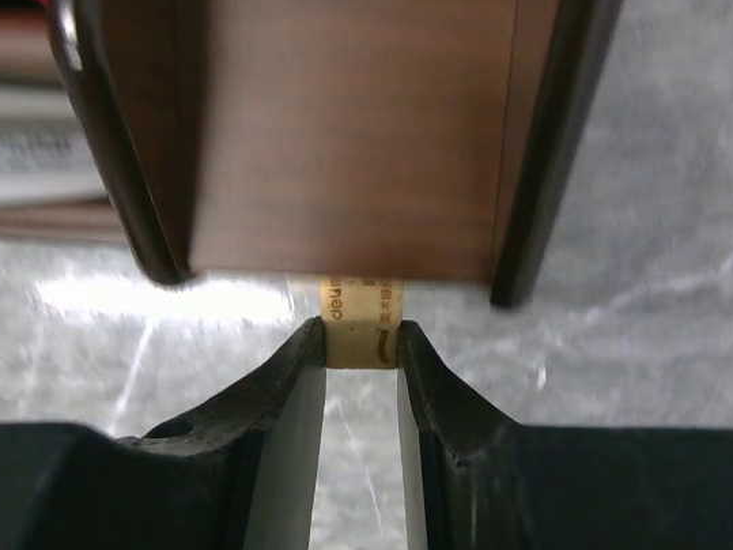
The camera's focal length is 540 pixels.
Looking at pixel 390,271 and pixel 577,264, the camera sits closer to pixel 390,271.
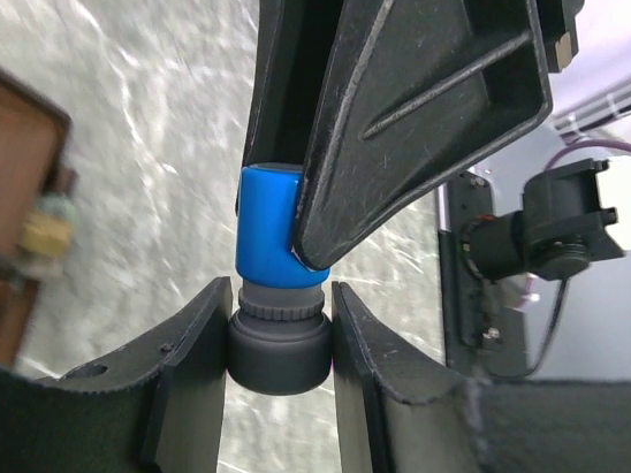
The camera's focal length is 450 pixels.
Looking at pixel 264,271 and pixel 629,226, the camera sits closer to pixel 264,271.
